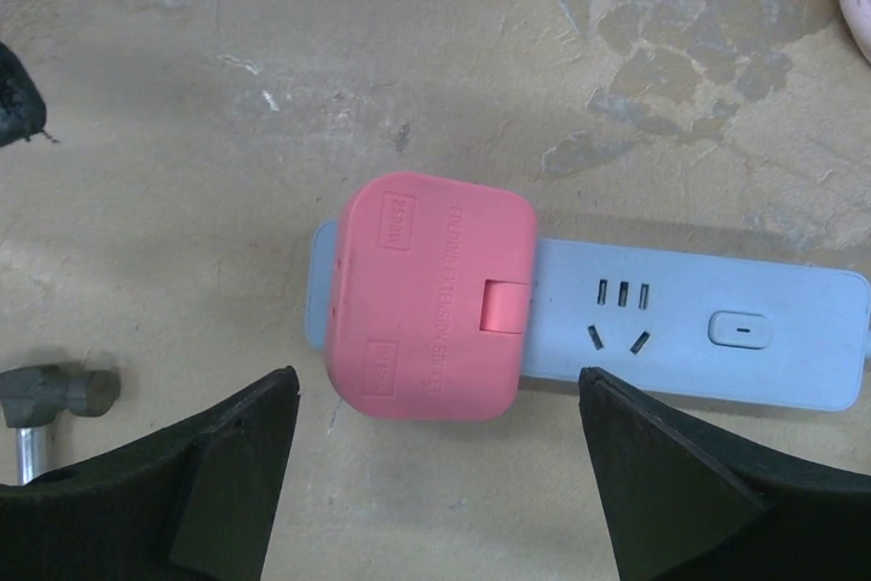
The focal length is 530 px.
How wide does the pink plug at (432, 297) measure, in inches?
I'd estimate 2.2in.

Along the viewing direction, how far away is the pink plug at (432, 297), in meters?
The pink plug at (432, 297) sits about 0.138m away.

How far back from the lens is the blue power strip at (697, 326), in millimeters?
159mm or so.

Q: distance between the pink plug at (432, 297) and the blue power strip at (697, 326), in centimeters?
roughly 8.3cm

